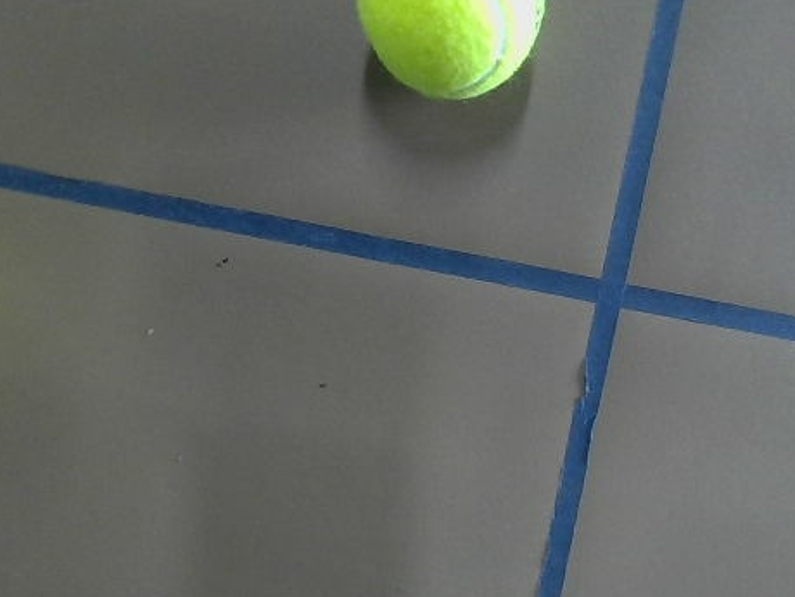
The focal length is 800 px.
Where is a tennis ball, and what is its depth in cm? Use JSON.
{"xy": [451, 9], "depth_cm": 26.4}
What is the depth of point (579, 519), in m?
0.337
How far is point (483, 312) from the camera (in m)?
0.332
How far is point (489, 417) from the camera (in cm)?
33.5
